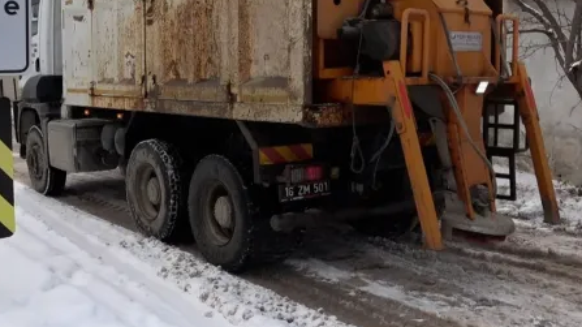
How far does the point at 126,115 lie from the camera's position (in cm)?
793

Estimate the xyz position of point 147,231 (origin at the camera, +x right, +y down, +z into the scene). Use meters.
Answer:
(-1.49, 0.70, 7.29)

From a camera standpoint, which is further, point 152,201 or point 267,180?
point 152,201

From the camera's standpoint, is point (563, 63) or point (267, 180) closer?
point (267, 180)

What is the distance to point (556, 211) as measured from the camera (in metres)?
6.04

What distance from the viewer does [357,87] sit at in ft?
17.0

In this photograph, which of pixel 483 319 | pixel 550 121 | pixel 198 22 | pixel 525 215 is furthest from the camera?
pixel 550 121

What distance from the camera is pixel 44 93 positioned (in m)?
9.35

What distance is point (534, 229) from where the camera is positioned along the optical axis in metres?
7.05

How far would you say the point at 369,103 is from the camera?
511 centimetres

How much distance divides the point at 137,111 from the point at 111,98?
50 cm

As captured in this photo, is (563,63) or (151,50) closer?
(151,50)

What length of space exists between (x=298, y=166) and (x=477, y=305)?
172 cm

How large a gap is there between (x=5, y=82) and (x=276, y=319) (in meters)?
7.67

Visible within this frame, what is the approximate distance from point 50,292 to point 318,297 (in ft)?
6.58

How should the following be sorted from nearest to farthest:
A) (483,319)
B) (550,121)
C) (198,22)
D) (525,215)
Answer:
(483,319) < (198,22) < (525,215) < (550,121)

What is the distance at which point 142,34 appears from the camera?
7.03m

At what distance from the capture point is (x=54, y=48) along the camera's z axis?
936cm

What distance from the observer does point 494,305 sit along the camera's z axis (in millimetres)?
5131

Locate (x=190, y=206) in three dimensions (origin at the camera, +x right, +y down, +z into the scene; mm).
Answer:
(-931, 397, 6487)

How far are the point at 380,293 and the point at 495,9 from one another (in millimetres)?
2760

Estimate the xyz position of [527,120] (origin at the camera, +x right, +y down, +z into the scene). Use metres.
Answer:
(1.95, -0.36, 5.82)

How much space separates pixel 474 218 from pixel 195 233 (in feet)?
8.48
